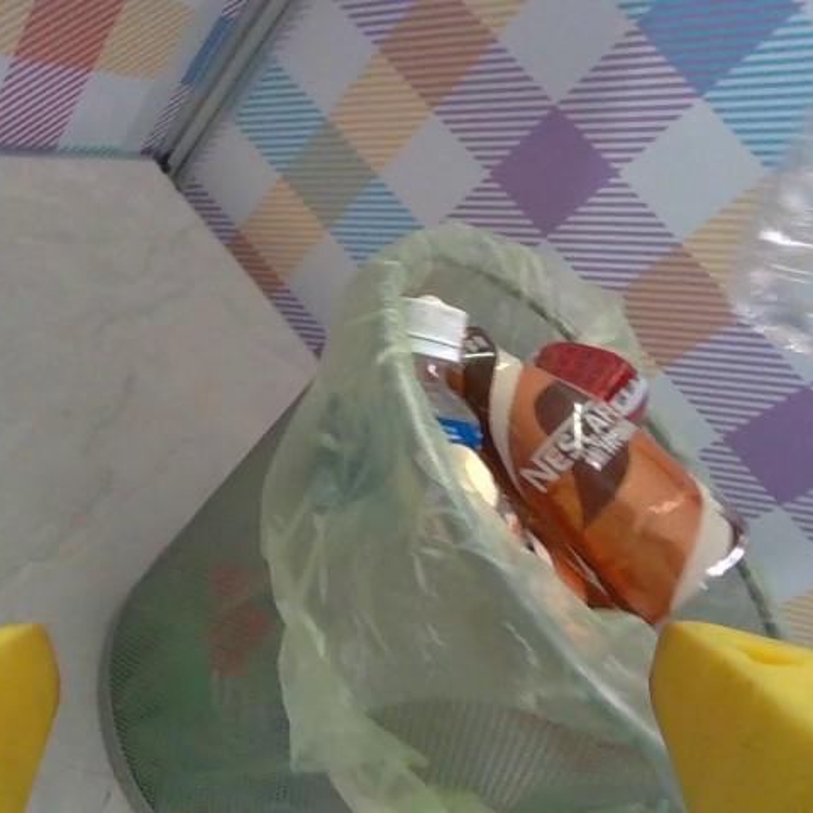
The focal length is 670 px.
Prompt: Would moving the gripper 6.6 cm in its pointing direction leave it still before the orange-brown bottle at (595, 492)? Write 1 for yes and 0 for no.
Response: 1

Prompt: Align with the orange-brown bottle at (595, 492): left or right?
Response: Right, judging by the image.

